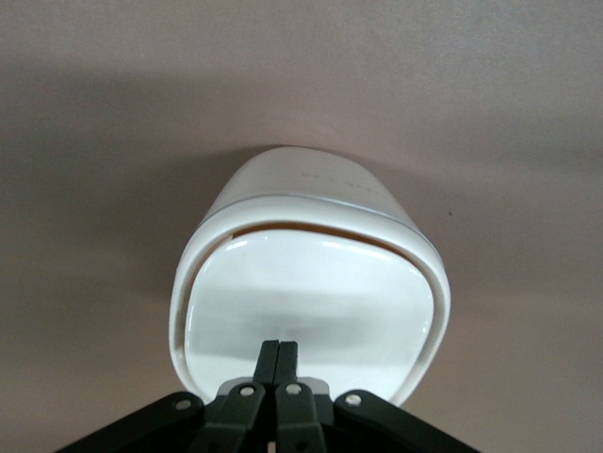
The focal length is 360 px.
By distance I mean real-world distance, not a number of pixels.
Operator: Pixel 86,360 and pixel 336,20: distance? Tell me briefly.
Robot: Measured in 3D, the distance from pixel 86,360 to pixel 336,20 is 37.2cm.
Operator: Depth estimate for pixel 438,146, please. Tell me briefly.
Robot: The estimated depth of pixel 438,146 from the camera is 26.3cm.
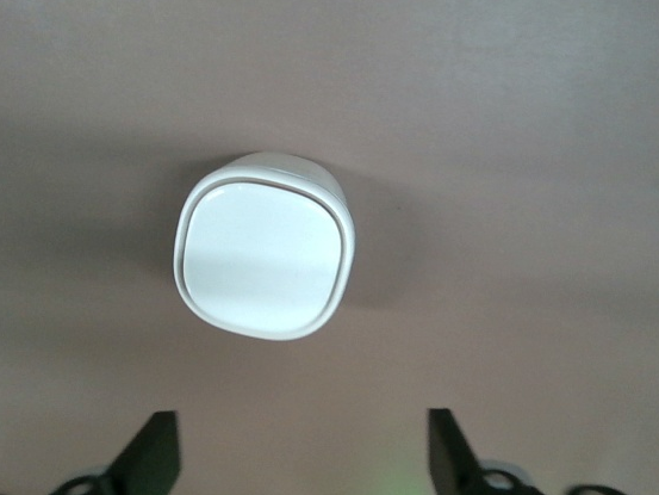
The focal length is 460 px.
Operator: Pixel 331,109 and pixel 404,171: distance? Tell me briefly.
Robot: Measured in 3D, the distance from pixel 331,109 to pixel 404,171 is 9.1cm.
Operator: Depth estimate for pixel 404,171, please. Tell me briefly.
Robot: The estimated depth of pixel 404,171 from the camera is 44.7cm.
